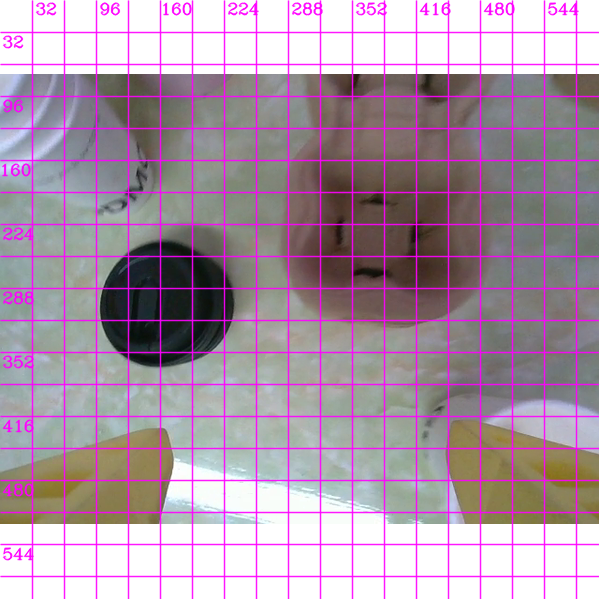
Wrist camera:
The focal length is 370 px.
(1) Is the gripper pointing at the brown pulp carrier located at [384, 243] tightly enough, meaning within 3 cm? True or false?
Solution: False
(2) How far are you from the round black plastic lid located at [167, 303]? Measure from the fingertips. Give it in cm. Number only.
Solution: 18.1
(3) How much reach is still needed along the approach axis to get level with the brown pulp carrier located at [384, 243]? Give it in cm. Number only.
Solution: 15.1
